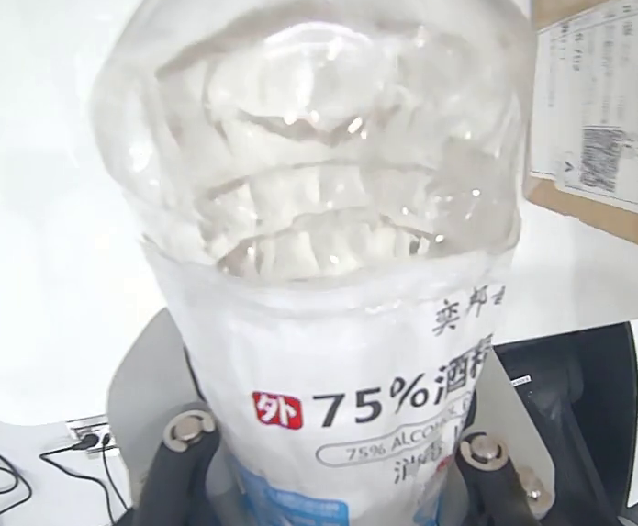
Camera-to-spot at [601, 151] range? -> 20.0 cm
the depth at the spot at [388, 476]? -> 7.8 cm
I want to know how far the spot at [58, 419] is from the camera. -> 31.7 cm
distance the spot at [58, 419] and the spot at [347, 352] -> 33.9 cm
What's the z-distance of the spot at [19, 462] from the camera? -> 104.0 cm
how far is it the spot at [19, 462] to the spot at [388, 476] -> 131.4 cm
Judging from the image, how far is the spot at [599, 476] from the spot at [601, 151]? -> 82.7 cm
